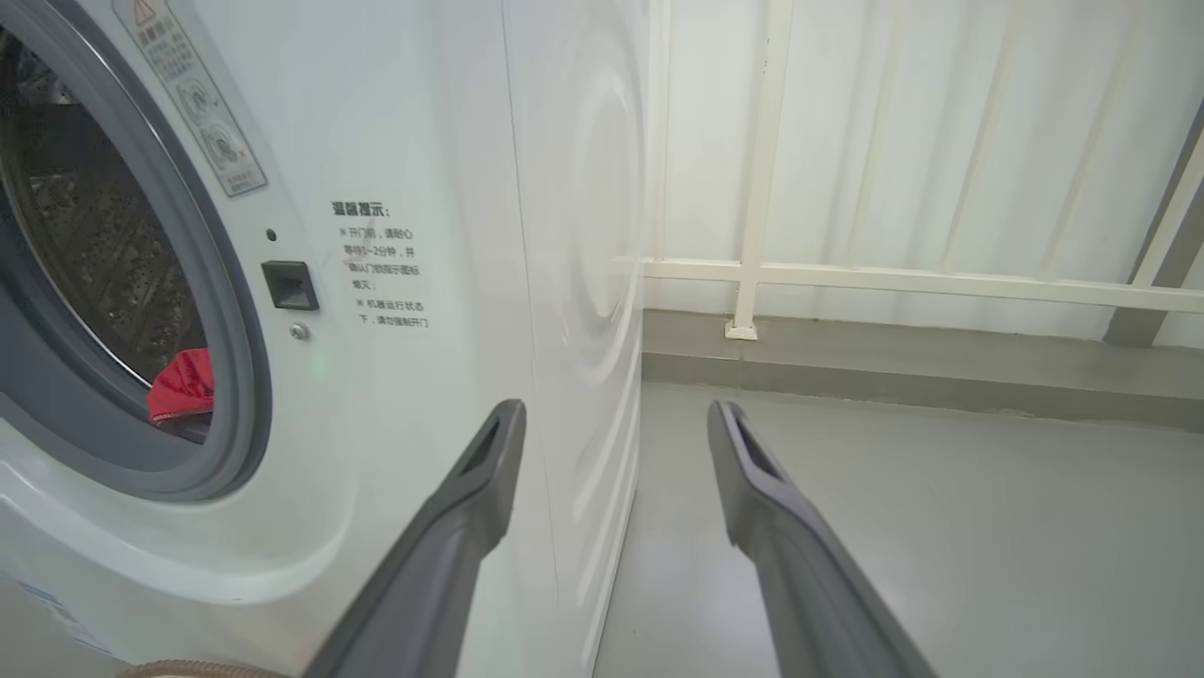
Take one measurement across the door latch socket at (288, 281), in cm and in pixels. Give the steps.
Physical size ~ 2.2 cm
Edges: (282, 260), (296, 309)
Size in the image = sqrt((296 - 282)**2 + (309 - 260)**2) = 51 px
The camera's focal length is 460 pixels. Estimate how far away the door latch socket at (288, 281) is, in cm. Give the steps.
Distance = focal length * physical size / size in the image = 460 * 2.2 / 51 = 19.8 cm
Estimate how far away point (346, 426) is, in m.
0.223
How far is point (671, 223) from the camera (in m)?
0.988
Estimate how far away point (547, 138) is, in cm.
21.0
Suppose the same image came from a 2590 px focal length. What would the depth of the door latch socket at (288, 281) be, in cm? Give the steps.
Distance = focal length * physical size / size in the image = 2590 * 2.2 / 51 = 111.7 cm
